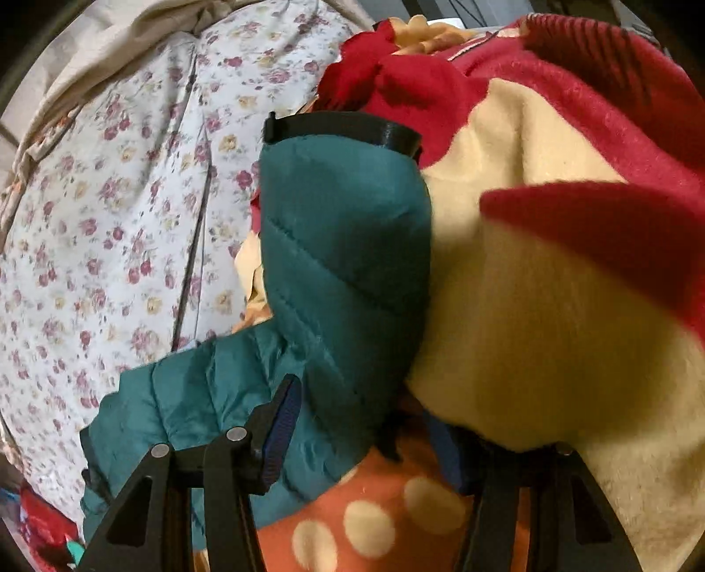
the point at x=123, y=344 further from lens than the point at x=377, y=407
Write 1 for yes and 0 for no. 1
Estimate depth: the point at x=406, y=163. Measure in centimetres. Approximately 7.5 cm
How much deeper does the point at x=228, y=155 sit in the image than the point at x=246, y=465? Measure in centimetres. Approximately 19.7 cm
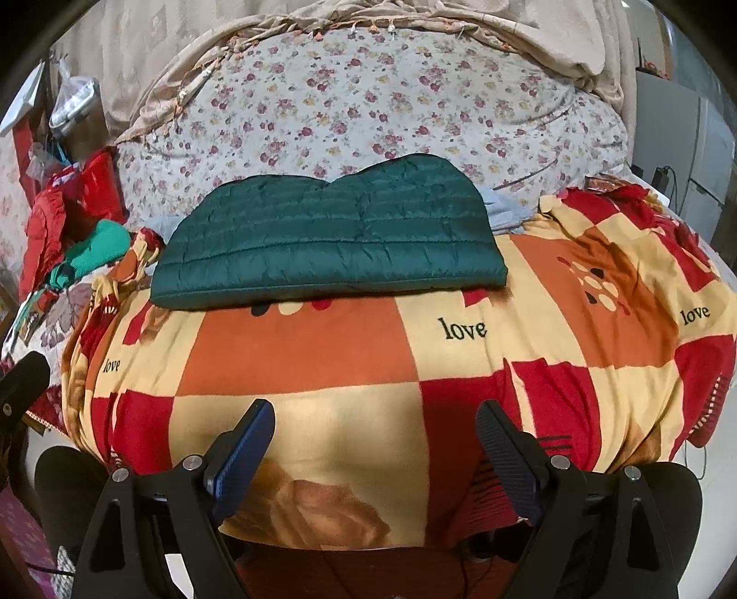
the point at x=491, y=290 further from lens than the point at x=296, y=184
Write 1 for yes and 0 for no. 0
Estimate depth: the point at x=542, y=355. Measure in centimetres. Approximately 24.7 cm
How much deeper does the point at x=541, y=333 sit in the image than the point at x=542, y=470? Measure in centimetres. Approximately 20.2 cm
